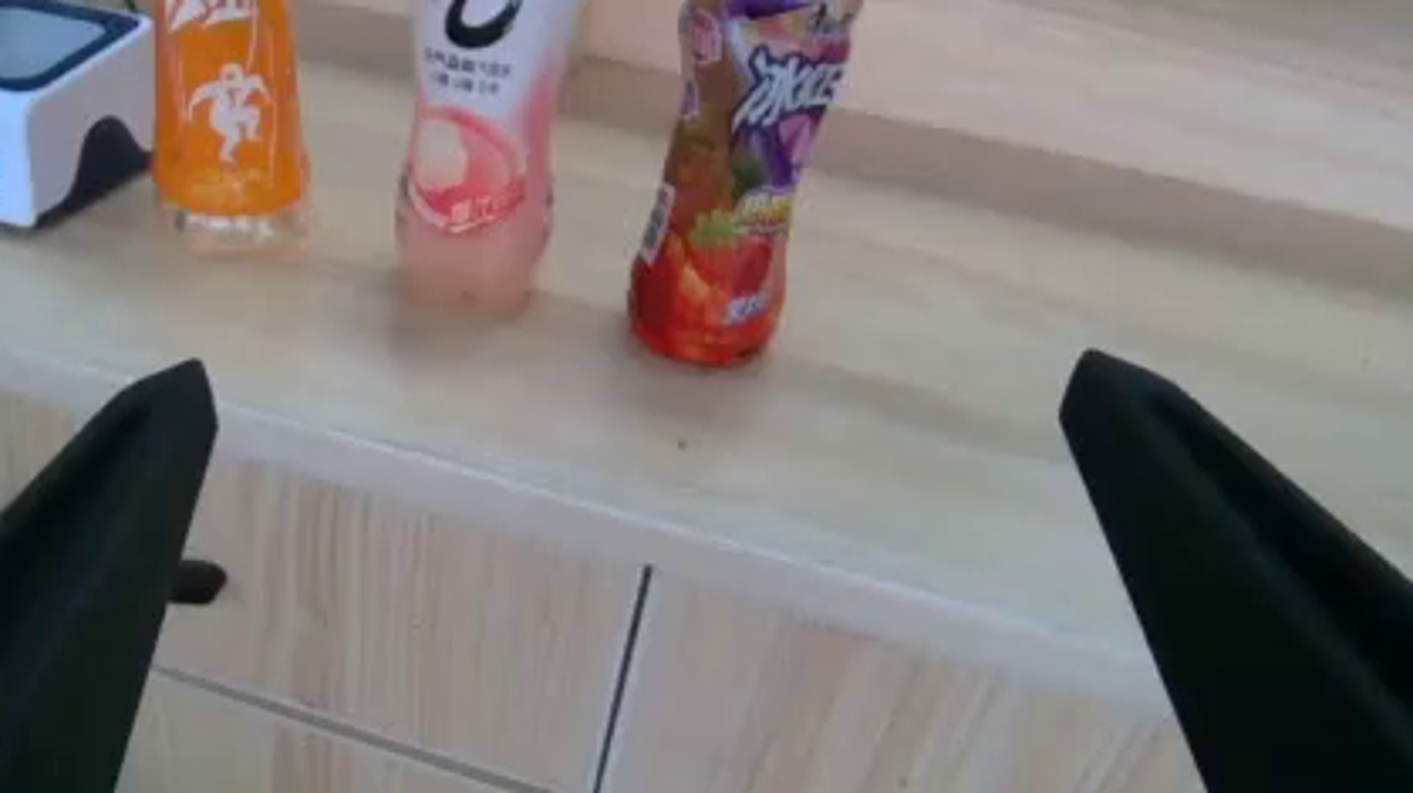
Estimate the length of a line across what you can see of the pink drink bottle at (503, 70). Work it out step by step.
Actual span ≈ 5.4 cm
Opposite edges: (418, 65), (562, 74)
Span in the image = sqrt((562 - 418)^2 + (74 - 65)^2) = 144 px
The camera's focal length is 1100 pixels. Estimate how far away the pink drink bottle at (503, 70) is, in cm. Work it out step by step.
Distance = focal length * actual span / span in the image = 1100 * 5.4 / 144 = 41.2 cm
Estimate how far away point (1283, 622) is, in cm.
8.5
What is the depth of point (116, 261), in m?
0.476
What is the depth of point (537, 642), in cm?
40.7
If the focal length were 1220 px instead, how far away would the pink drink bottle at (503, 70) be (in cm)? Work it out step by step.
Distance = focal length * actual span / span in the image = 1220 * 5.4 / 144 = 45.8 cm
